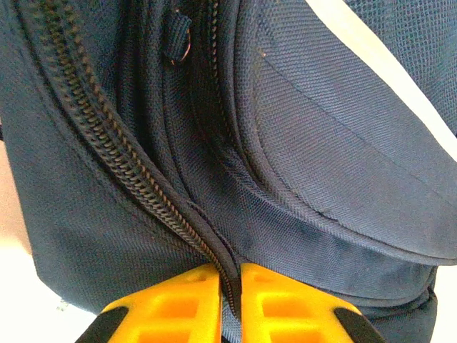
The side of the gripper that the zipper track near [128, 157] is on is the left.
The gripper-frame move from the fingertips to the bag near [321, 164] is 0.033m to the right, 0.029m up and 0.025m forward.
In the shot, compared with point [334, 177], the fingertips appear lower.
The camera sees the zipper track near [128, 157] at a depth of 0.072m.
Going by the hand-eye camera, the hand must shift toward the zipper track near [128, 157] up.
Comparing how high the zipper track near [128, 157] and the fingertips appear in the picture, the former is higher.
